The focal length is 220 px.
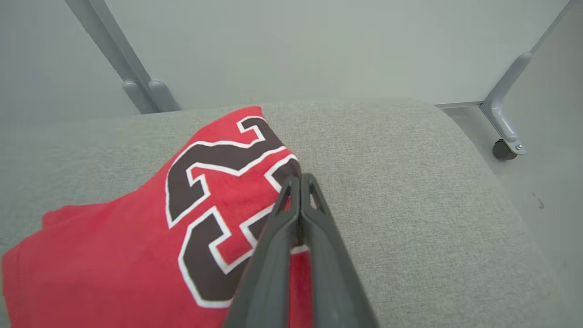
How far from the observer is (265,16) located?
44.6 centimetres

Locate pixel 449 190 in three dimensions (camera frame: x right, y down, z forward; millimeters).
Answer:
(153, 26, 216)

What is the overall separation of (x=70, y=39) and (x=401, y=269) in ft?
2.299

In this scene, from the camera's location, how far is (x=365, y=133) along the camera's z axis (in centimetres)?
26.0

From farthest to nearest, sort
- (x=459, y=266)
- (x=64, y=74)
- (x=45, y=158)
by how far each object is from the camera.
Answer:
1. (x=64, y=74)
2. (x=45, y=158)
3. (x=459, y=266)

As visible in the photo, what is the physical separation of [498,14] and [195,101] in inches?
29.77

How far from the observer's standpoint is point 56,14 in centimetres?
40.1

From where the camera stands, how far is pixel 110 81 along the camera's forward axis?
53.0 centimetres

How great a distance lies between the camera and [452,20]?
487mm

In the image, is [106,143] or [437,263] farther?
[106,143]

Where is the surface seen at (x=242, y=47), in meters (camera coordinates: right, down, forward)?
(-0.108, -0.256, 0.493)

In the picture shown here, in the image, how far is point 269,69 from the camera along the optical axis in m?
0.544

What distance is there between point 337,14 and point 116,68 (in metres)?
0.506

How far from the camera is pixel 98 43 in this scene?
0.454 metres

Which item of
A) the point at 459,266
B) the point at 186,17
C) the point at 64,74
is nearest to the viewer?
the point at 459,266

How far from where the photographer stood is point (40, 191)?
0.210 meters

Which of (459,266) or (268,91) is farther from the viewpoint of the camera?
(268,91)

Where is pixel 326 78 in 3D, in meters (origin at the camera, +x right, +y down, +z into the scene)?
(0.090, -0.220, 0.580)

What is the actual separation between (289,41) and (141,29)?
0.991 ft

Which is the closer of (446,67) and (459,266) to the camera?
(459,266)

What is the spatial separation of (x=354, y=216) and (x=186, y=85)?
1.748 ft

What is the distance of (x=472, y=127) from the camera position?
0.724m

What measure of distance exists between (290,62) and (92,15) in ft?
1.322
